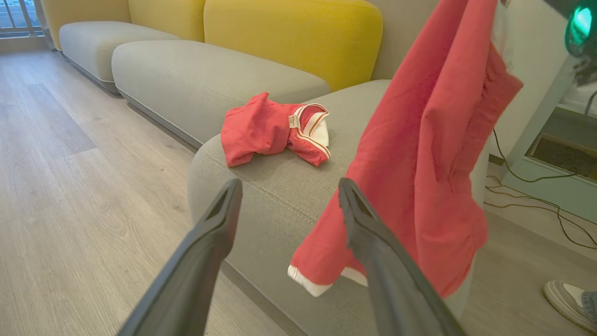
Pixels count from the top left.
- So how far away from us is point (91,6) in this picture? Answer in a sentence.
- Its depth is about 1.931m.
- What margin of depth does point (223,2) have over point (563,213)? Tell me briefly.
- About 0.372m.
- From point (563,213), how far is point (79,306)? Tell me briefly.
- About 1.771m apart.
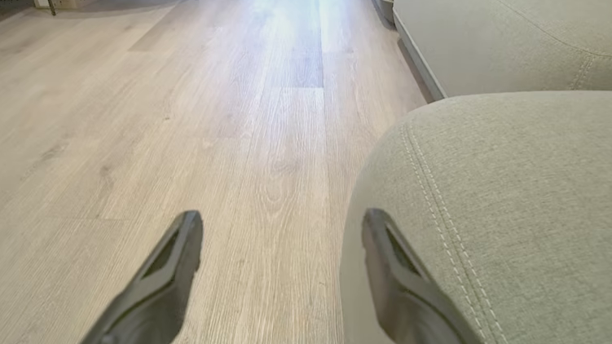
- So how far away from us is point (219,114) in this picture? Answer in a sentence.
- Its depth is about 1.097m.
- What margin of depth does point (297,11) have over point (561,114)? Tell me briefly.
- About 1.541m.
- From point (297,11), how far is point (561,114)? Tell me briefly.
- About 1.714m apart.
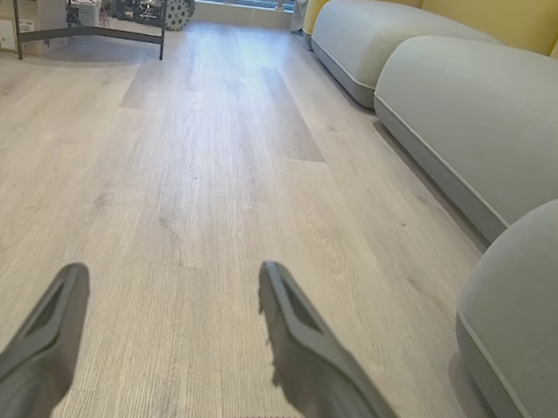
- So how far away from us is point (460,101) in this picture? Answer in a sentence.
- Its depth is about 1.306m.
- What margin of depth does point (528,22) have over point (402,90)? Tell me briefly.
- About 0.291m.
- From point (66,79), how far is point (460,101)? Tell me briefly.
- About 1.482m apart.
